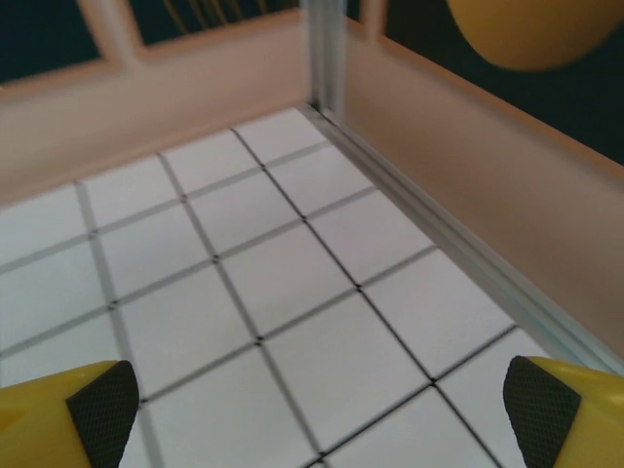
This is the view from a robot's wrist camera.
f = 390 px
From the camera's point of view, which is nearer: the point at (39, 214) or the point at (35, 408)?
point at (35, 408)
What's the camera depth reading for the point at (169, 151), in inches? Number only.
19.4
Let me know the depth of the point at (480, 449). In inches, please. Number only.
10.3
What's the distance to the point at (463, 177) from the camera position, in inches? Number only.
16.5
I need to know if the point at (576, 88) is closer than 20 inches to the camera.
yes
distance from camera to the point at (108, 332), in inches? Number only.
13.0
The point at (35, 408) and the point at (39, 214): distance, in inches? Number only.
17.4
